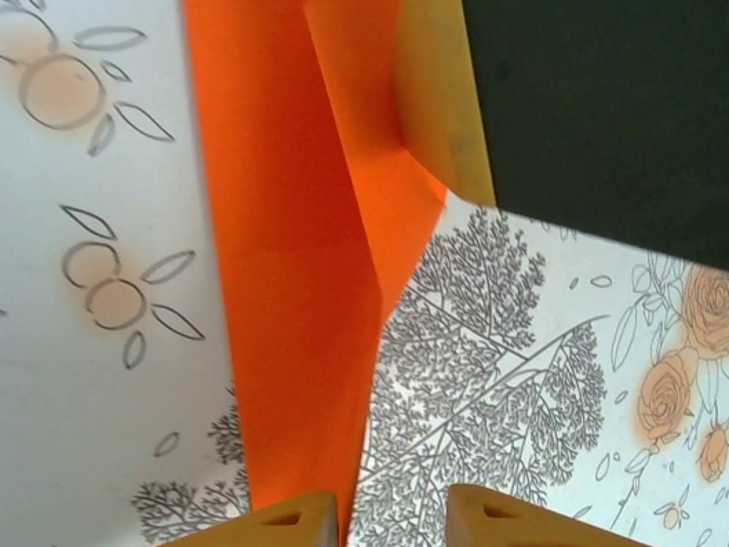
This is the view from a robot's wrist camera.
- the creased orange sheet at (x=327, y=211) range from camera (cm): 11
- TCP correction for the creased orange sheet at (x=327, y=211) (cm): left by 1, up by 4
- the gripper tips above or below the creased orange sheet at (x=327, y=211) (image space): below
